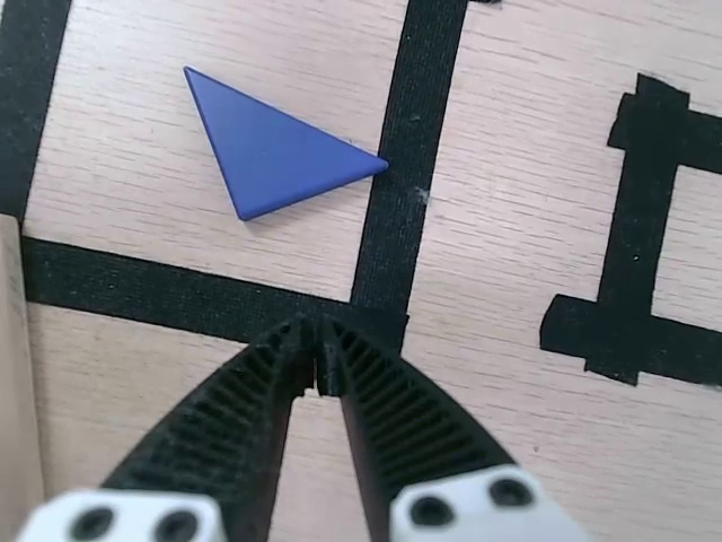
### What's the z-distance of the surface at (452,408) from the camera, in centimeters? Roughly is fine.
about 10 cm

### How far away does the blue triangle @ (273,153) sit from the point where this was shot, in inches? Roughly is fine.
about 6 in

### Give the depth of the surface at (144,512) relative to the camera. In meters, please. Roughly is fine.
about 0.07 m

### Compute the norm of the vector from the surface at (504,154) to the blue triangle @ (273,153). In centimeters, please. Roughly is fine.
about 7 cm

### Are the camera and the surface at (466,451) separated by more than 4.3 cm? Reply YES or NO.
YES

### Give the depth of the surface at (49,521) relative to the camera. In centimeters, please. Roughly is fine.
about 7 cm

